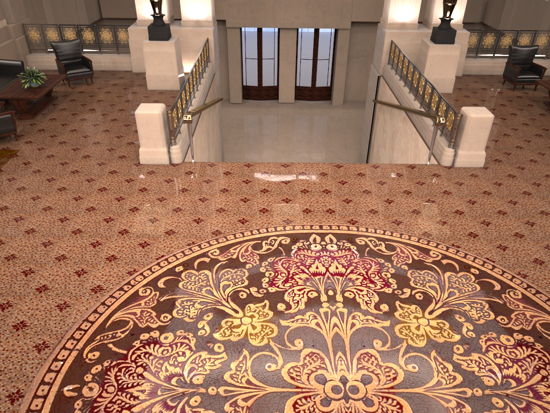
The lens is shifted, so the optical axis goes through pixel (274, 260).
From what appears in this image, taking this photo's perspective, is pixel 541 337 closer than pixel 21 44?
Yes

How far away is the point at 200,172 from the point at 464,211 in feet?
12.4

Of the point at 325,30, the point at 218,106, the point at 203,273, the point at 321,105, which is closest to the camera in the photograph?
the point at 203,273

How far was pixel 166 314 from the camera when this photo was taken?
15.2ft

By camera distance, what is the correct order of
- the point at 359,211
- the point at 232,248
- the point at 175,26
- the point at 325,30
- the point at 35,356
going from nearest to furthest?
the point at 35,356 → the point at 232,248 → the point at 359,211 → the point at 175,26 → the point at 325,30

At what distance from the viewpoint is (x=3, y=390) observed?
3.88 meters

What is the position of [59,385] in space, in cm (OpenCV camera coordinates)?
(-179, 103, 393)

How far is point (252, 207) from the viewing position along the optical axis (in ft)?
20.6

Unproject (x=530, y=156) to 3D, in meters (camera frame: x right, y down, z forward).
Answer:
(4.17, -1.70, 7.71)

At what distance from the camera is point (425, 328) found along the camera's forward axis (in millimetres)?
4520

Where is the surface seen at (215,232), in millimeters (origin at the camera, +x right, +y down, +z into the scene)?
(-726, -346, 5792)

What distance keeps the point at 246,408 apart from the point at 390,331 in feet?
5.20

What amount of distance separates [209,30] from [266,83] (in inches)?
312

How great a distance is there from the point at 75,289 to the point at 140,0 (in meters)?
8.50

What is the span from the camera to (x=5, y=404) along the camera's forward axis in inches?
148

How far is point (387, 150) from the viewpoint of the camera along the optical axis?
420 inches

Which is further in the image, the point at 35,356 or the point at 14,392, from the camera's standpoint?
the point at 35,356

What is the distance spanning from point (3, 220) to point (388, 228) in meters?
4.84

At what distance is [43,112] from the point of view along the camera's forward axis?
9.06 meters

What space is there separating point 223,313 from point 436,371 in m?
2.04

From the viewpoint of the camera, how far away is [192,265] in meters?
5.26

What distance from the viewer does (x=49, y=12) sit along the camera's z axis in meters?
13.0

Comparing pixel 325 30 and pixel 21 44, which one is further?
pixel 325 30
